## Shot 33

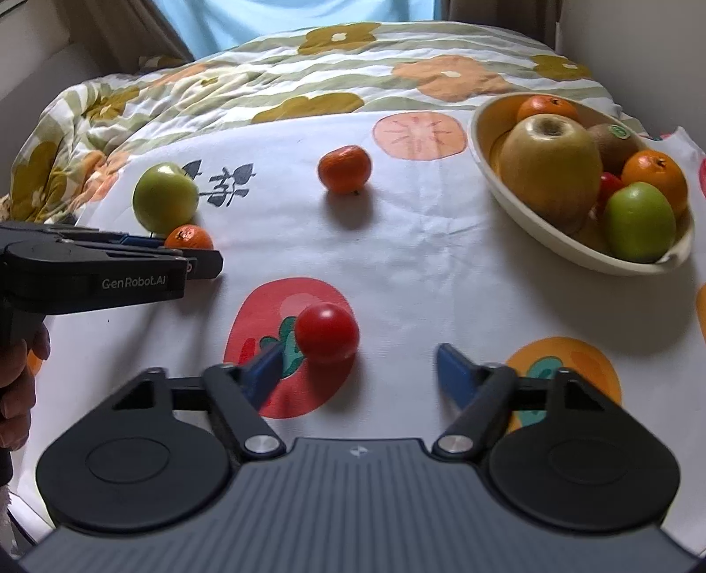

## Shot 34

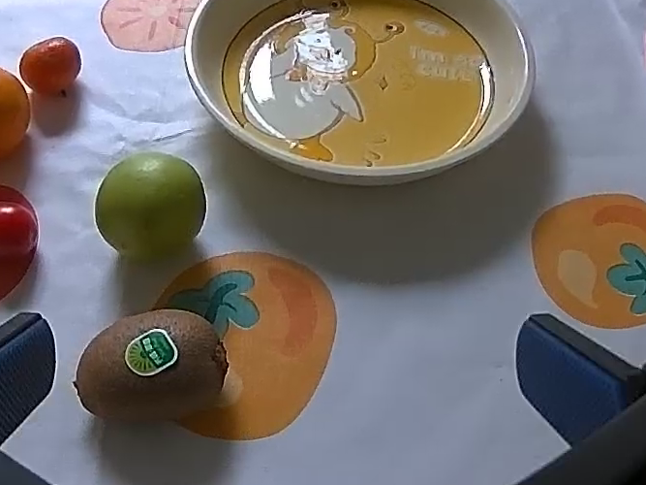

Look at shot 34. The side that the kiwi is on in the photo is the left.
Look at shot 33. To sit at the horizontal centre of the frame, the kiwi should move left.
